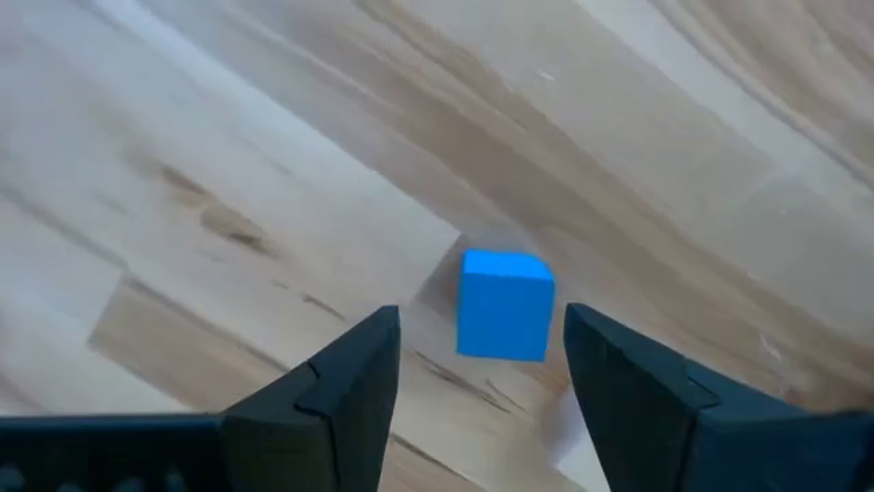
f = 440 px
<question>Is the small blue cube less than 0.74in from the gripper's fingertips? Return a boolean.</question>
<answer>False</answer>
